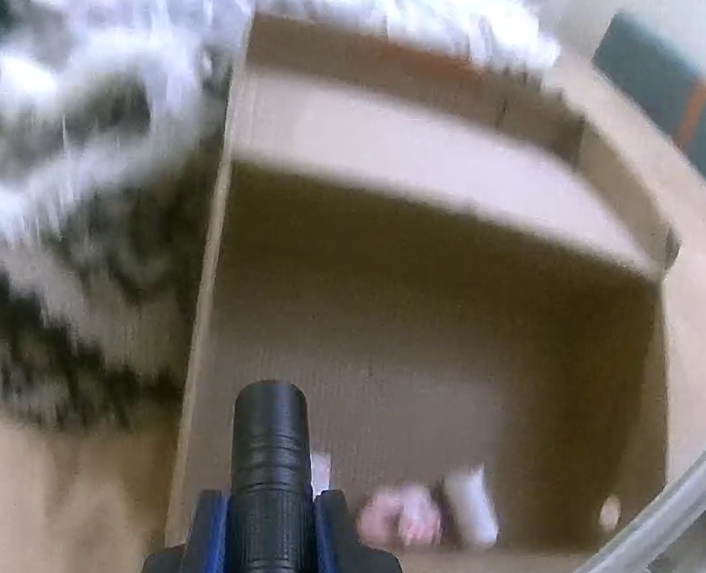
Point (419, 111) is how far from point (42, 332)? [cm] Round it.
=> They're about 30 centimeters apart.
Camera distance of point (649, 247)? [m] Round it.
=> Its depth is about 0.33 meters.
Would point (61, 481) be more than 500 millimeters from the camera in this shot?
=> No
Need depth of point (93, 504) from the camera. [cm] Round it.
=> Point (93, 504) sits about 26 centimeters away.
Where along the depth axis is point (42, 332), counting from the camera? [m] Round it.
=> Approximately 0.26 meters.
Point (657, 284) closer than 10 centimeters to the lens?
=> No
